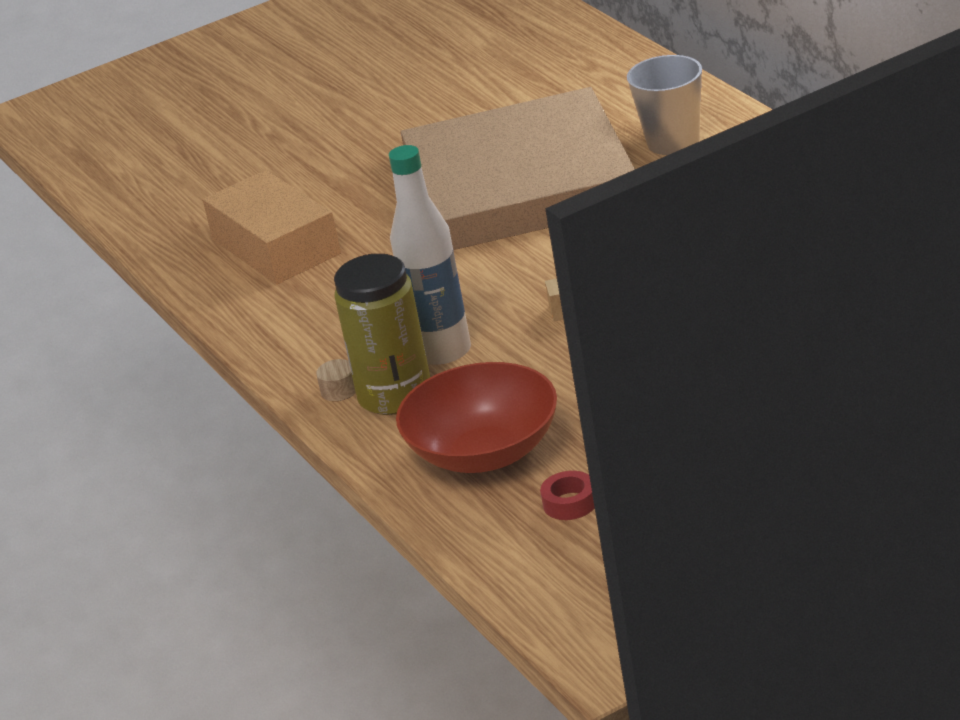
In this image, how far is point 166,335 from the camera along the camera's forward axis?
4256mm

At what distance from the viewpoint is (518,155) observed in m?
2.859

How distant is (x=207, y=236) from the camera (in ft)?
9.511

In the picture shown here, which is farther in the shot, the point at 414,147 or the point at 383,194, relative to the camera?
the point at 383,194

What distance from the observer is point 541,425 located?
2397mm

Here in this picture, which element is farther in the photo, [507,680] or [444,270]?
[507,680]

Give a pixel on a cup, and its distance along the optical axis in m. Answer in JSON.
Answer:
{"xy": [667, 101], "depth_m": 2.839}

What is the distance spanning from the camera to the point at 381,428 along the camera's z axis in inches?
99.27

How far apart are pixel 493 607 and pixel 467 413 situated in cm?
29.3

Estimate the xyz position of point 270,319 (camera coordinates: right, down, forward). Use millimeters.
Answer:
(-223, -43, 2727)

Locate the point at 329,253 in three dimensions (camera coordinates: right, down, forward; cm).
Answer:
(-16.5, -11.7, 281.0)

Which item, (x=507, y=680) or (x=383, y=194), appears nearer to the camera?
(x=383, y=194)

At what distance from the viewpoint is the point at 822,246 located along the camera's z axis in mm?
1869

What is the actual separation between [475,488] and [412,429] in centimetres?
9.5

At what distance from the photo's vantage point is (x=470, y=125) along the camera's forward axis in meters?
2.937

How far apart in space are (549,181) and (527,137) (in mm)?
110

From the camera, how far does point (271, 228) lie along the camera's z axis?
2.779m

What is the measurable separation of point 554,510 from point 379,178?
71.9 cm
